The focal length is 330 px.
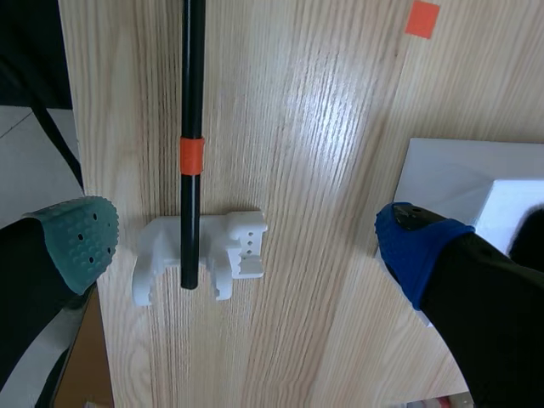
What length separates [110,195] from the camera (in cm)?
21.4

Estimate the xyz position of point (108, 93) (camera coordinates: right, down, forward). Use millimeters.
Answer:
(-96, -62, 187)

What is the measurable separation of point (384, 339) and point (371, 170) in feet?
0.66

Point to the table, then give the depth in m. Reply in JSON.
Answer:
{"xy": [323, 127], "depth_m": 0.226}

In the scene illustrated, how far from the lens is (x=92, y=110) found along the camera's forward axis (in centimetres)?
19.0

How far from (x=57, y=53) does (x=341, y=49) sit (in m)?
0.25

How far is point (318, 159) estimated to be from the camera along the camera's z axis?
0.24 metres

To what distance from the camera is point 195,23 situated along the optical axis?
16.4 centimetres

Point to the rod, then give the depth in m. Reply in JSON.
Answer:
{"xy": [192, 101], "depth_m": 0.176}

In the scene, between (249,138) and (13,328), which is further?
(249,138)

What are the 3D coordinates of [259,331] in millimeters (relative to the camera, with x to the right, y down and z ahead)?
(-16, 119, 303)

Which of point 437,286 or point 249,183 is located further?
point 249,183

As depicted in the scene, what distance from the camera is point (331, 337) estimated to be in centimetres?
33.0

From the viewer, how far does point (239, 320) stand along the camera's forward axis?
291 mm

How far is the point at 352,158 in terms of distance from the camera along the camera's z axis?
0.795ft

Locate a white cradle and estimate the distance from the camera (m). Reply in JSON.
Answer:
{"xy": [243, 246], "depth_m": 0.236}

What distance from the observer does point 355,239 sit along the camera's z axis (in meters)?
0.28

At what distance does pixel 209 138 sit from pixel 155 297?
5.33 inches

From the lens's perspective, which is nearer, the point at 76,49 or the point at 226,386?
the point at 76,49

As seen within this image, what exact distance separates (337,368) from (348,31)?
324mm
